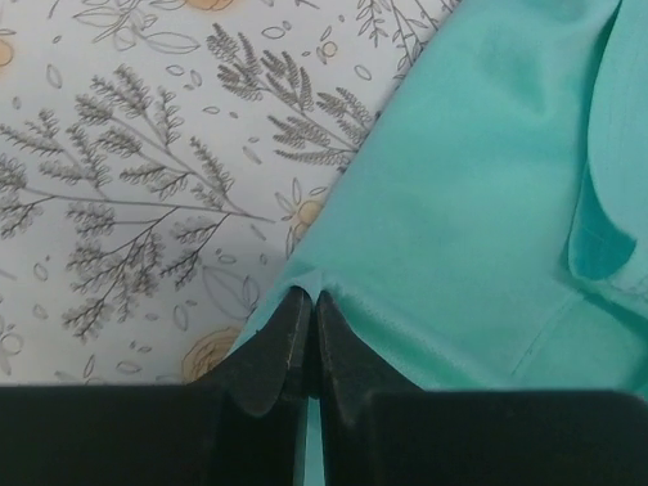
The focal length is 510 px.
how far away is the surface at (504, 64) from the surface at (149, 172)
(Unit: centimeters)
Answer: ~14.7cm
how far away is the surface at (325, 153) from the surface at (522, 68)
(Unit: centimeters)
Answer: ~8.5cm
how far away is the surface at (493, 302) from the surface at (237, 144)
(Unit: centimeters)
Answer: ~11.9cm
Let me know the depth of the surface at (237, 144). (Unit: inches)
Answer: ~7.9in
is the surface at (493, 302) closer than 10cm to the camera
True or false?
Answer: False
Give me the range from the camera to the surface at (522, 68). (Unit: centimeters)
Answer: ~20.0cm
